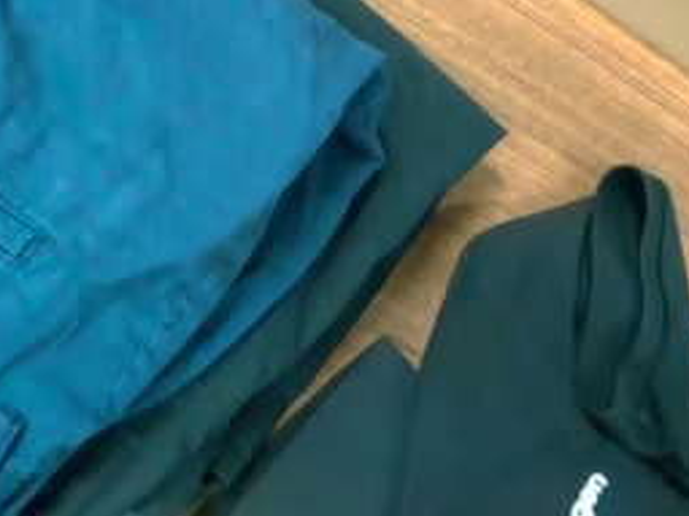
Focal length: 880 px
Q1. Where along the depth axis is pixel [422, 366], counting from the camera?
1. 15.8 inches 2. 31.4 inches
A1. 1

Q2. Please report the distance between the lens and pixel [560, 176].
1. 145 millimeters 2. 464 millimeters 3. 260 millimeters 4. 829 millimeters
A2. 2

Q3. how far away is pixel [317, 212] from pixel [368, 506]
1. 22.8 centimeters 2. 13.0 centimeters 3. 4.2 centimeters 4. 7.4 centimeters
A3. 2

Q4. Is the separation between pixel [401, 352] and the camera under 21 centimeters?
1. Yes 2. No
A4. 2

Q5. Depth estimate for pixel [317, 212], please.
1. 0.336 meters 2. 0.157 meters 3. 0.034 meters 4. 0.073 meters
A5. 1

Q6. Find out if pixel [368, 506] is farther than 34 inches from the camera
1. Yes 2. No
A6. 2

